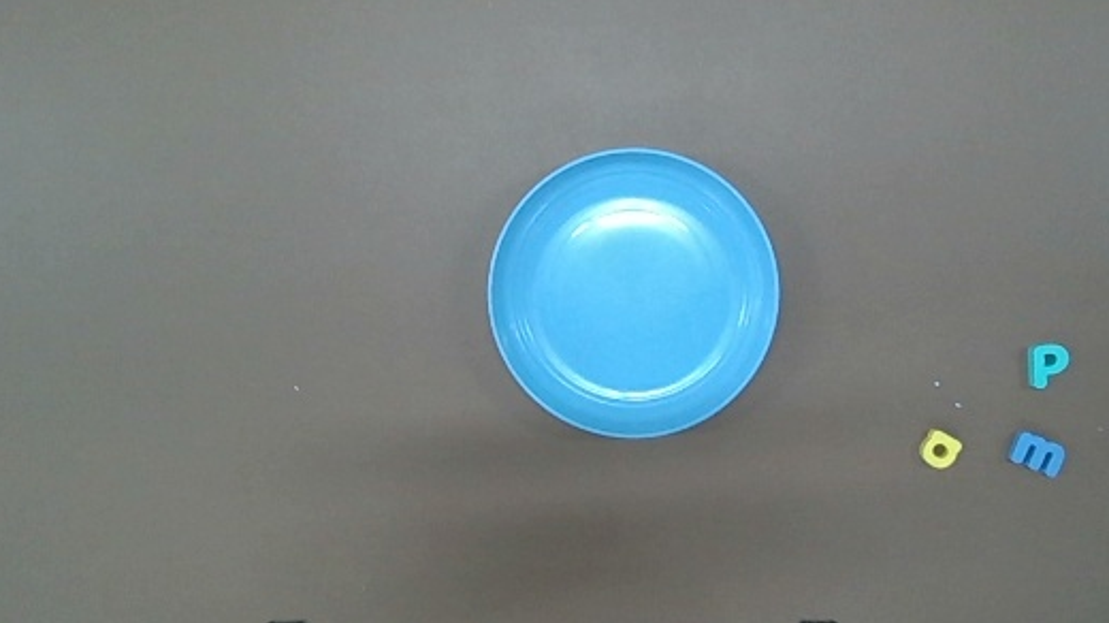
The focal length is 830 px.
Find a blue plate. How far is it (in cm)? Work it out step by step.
Position in the image: (632, 280)
Edges: (489, 292), (777, 292)
Size in the image = 777 − 489 = 288 px
Physical size ≈ 19.6 cm
Depth = focal length × physical size ÷ size in the image = 830 × 19.6 ÷ 288 = 56.5 cm
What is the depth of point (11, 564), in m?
0.611
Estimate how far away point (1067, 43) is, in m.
0.566
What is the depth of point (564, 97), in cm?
57.2
